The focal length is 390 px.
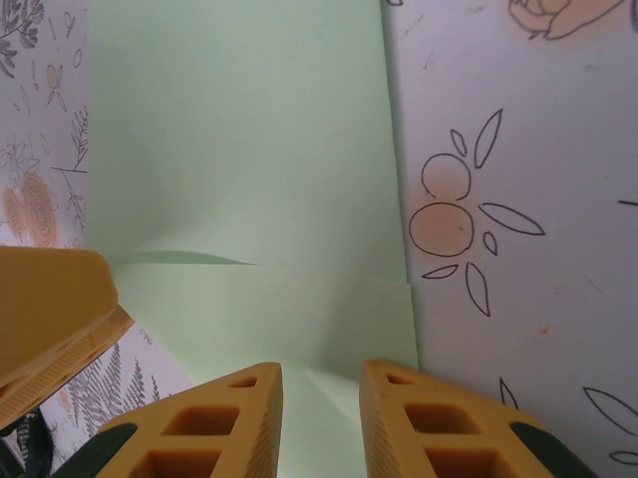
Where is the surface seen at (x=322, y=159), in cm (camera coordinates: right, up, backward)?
(0.1, 1.8, -8.9)

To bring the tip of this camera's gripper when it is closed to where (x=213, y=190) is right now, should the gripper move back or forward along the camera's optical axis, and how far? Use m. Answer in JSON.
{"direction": "forward", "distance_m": 0.020}

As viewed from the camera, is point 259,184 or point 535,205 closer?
point 535,205

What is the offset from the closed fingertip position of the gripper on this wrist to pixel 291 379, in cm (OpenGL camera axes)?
(-0.9, -0.6, -1.6)

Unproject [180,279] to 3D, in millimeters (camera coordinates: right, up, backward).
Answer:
(-46, -14, -129)

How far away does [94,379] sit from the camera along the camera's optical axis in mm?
206

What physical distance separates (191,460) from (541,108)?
0.255ft

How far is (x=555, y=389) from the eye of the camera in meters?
0.069

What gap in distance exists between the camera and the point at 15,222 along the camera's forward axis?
0.232 meters

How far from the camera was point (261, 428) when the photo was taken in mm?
66

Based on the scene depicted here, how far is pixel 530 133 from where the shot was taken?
0.064m

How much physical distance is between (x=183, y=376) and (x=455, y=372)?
10.7cm

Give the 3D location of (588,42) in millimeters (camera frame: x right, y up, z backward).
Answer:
(39, 29, -57)

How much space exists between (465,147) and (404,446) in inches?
2.00

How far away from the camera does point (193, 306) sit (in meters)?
0.128

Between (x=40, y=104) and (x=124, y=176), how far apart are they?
0.076 meters

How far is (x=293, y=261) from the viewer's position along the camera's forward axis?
0.100m

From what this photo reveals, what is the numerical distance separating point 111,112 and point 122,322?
7.5cm

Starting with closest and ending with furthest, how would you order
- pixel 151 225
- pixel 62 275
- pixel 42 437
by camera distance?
pixel 62 275, pixel 151 225, pixel 42 437

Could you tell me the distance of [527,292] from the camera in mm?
69

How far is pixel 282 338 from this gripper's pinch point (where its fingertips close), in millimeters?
19

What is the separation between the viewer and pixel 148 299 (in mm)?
134

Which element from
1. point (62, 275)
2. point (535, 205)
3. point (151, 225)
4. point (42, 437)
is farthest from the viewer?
point (42, 437)

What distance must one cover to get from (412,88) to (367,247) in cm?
3.4

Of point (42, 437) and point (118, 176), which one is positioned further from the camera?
point (42, 437)

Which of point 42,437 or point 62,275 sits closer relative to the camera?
point 62,275

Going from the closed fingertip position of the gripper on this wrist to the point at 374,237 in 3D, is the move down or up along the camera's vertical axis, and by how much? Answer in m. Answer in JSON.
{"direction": "up", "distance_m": 0.034}
